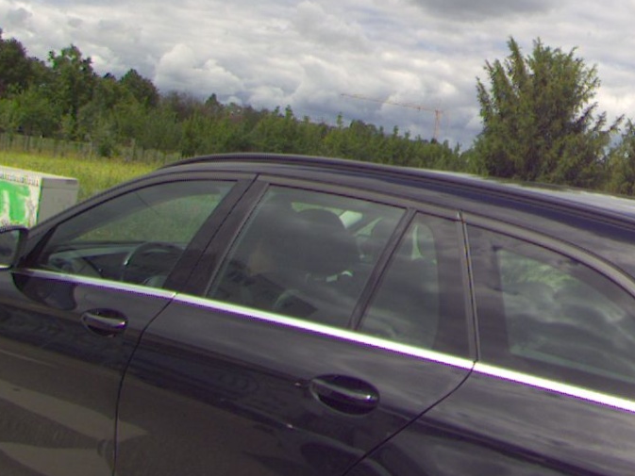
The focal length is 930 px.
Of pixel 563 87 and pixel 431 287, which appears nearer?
pixel 431 287

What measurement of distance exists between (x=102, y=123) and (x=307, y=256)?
6218 centimetres

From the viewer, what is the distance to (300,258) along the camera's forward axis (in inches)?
130

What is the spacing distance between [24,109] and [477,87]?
5229 cm

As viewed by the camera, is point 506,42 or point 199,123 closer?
point 506,42

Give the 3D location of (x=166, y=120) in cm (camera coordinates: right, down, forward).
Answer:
(-1144, -918, 7873)

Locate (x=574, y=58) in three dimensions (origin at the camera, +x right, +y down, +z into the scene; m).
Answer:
(5.37, -3.68, 19.05)

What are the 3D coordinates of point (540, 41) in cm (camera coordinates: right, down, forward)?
(447, -385, 1837)

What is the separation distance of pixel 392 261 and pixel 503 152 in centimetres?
1484

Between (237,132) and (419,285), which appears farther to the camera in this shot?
(237,132)

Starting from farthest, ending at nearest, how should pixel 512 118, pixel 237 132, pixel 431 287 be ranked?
pixel 237 132 > pixel 512 118 > pixel 431 287

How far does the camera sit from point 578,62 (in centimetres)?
1879

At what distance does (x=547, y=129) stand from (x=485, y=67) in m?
1.91

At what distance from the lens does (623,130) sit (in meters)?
18.4

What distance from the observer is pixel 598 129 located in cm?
1800

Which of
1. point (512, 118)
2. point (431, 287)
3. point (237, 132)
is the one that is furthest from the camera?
point (237, 132)

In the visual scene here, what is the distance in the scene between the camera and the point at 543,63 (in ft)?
60.5

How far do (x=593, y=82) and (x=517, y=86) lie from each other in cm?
166

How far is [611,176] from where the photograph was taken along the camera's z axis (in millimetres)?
18959

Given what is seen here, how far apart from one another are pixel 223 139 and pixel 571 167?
5909cm

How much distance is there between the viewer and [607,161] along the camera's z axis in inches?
740

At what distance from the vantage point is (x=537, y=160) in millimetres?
18041

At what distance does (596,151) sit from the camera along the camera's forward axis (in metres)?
18.5
